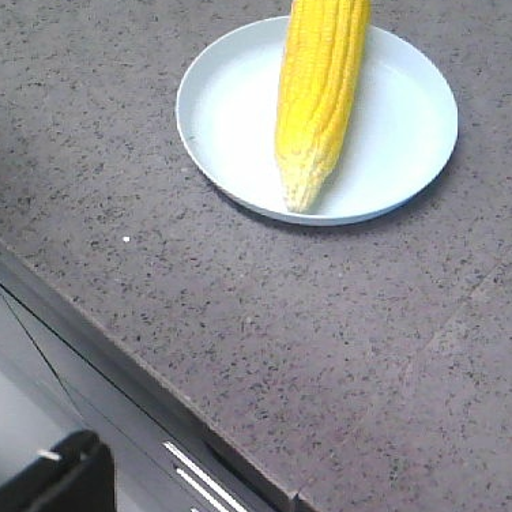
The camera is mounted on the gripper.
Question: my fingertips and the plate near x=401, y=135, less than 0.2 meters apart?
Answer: No

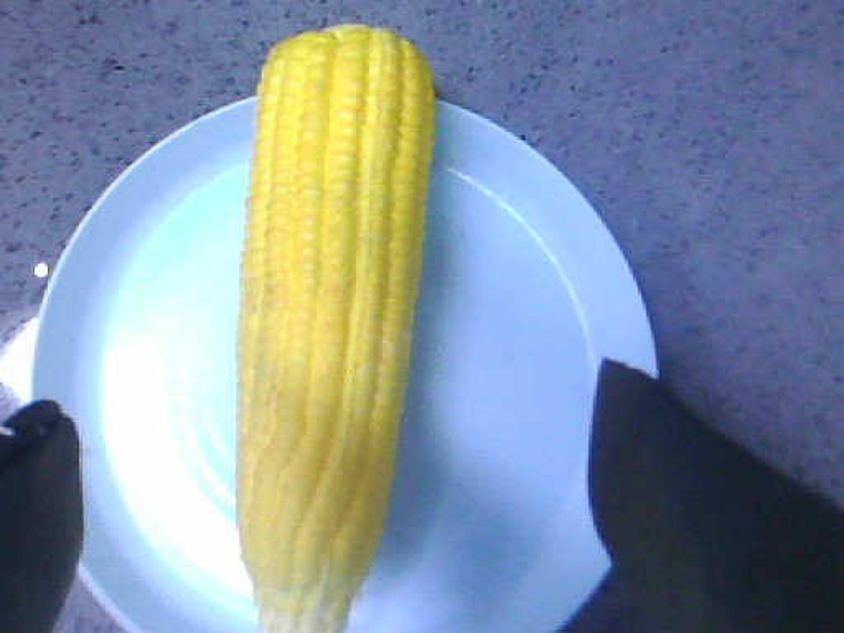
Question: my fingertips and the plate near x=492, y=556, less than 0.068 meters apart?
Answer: No

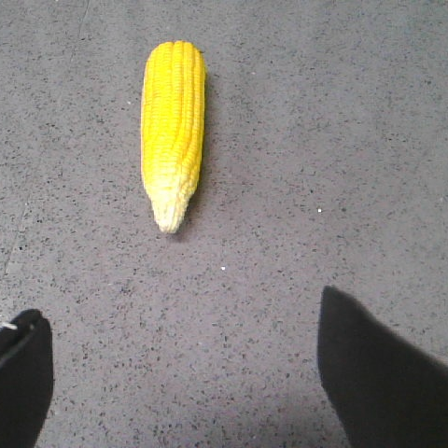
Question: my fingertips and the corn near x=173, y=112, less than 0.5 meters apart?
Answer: Yes

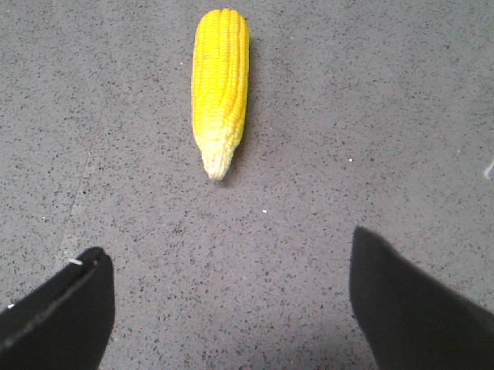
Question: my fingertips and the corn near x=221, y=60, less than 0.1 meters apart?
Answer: No

